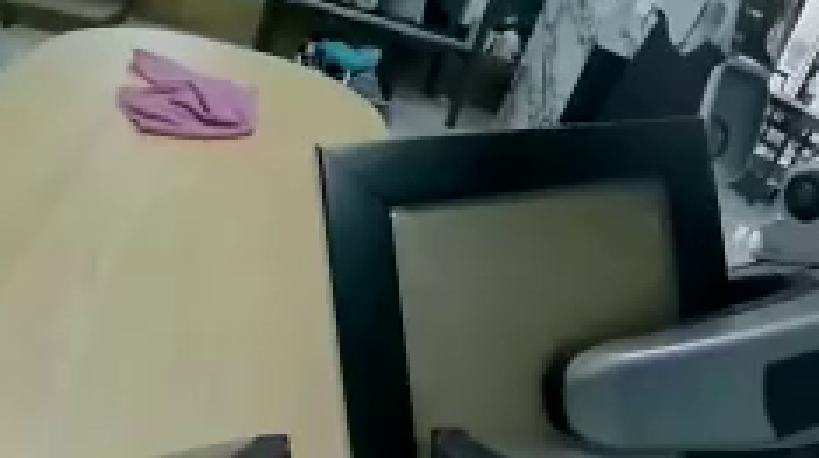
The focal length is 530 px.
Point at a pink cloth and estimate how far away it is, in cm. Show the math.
Position in the image: (187, 99)
Opposite edges: (125, 85), (255, 127)
Size in pixels = √((255 - 125)² + (127 - 85)²) = 137 px
Actual size ≈ 15.6 cm
Distance from the camera = focal length × actual size / size in pixels = 530 × 15.6 / 137 = 60.4 cm
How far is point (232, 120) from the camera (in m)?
0.581
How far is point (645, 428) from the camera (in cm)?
10.5
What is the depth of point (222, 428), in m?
0.259
